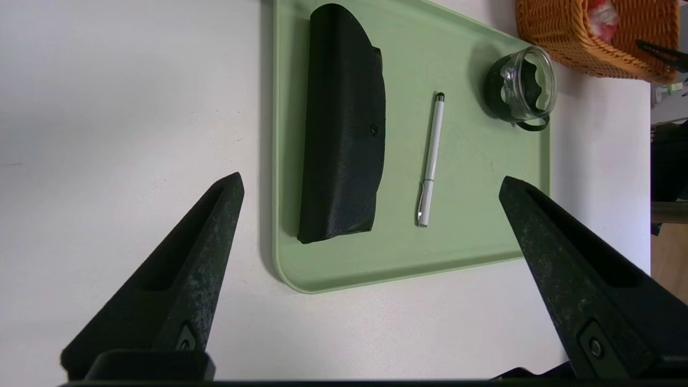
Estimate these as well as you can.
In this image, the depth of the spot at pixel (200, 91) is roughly 0.24 metres.
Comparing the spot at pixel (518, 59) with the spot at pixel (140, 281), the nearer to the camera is the spot at pixel (140, 281).
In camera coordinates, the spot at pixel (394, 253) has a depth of 0.33 metres.
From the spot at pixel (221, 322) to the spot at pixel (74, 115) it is 0.16 metres.
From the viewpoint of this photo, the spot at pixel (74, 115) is 0.20 metres away.
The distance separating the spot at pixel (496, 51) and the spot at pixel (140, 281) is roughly 0.45 metres.
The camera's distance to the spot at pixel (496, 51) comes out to 0.41 metres.
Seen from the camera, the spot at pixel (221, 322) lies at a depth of 0.24 metres.
